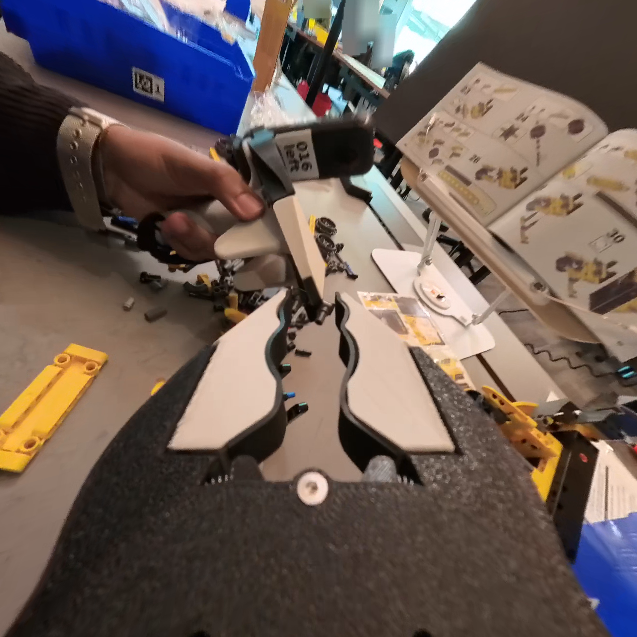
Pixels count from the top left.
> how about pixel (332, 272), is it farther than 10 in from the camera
Yes
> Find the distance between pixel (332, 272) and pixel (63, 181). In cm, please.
27.6 cm
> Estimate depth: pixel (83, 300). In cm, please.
20.6 cm
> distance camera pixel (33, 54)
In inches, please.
13.8 in
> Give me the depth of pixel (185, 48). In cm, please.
37.7 cm
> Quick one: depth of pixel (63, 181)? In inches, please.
7.9 in
